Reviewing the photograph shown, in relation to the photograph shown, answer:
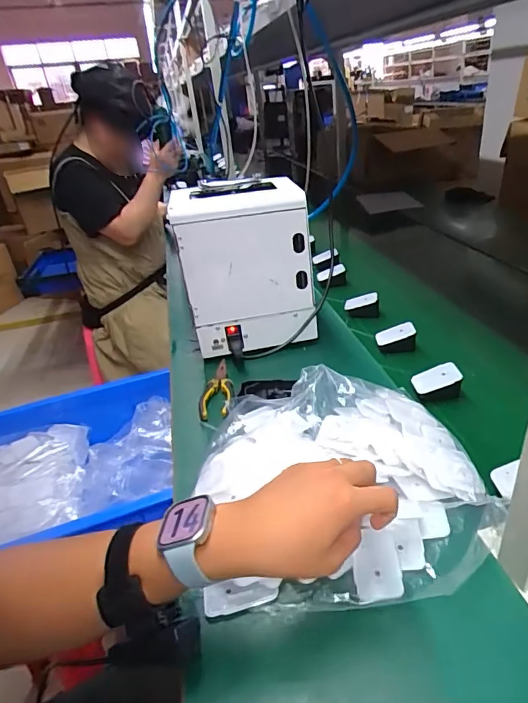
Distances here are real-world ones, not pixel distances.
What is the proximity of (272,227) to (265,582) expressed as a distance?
1.642 ft

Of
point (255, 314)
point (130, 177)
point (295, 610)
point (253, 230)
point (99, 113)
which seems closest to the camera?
point (295, 610)

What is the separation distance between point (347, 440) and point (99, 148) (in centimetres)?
133.1

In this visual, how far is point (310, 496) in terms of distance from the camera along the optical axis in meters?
0.354

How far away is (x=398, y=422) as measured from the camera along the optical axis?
56.1 cm

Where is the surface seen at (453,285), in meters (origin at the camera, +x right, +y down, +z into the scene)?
(1.077, -0.378, 2.423)

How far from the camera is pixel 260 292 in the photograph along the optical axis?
0.766 meters

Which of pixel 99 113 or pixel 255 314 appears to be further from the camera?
pixel 99 113

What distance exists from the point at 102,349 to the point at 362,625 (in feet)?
4.624

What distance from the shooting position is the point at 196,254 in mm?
718

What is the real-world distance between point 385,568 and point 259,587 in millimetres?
122

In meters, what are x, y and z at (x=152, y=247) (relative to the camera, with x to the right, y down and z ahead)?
(-0.352, -0.338, 1.475)

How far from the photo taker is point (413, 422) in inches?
21.94

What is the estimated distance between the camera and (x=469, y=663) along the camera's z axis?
35.8cm

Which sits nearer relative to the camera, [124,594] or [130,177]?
[124,594]

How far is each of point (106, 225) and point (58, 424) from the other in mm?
644

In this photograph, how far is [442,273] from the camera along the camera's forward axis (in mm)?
2424

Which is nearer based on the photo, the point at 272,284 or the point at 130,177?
the point at 272,284

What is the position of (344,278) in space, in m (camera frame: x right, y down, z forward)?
(0.199, -0.179, 1.064)

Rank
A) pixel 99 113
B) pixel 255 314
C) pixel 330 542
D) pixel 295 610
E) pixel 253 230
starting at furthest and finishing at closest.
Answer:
pixel 99 113
pixel 255 314
pixel 253 230
pixel 295 610
pixel 330 542

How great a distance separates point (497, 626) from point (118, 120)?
1480 millimetres

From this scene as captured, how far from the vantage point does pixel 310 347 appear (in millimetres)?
819

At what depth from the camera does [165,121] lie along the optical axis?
4.265 ft
